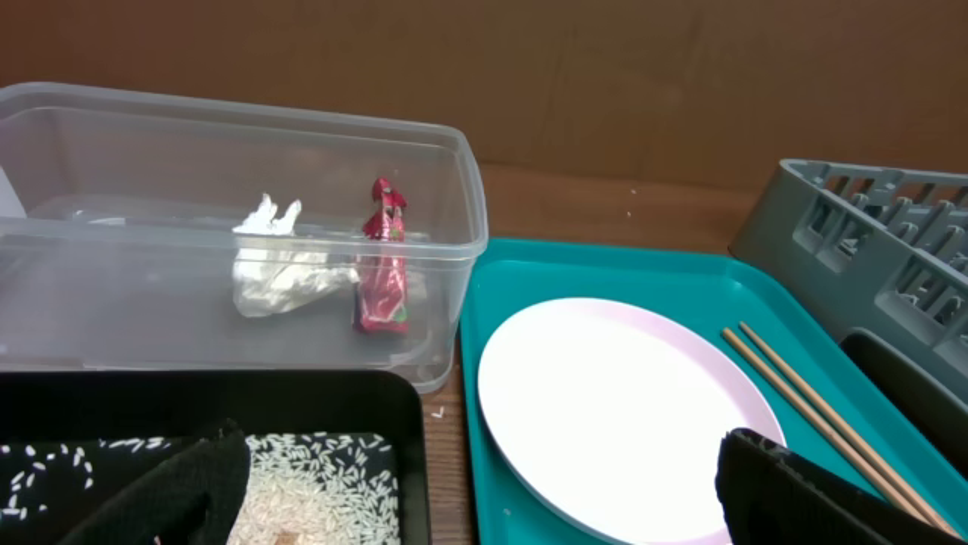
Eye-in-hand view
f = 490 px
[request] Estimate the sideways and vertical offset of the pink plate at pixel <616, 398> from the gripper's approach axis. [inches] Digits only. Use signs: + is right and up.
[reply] 3.3, -5.5
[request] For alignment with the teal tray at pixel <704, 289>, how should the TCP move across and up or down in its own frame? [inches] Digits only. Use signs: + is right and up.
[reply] 7.8, -5.4
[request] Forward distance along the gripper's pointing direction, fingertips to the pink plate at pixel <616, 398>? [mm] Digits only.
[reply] 178
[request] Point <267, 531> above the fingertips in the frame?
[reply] no
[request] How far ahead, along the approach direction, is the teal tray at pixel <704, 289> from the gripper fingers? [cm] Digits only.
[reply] 32.5
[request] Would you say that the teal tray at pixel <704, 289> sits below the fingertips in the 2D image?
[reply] no
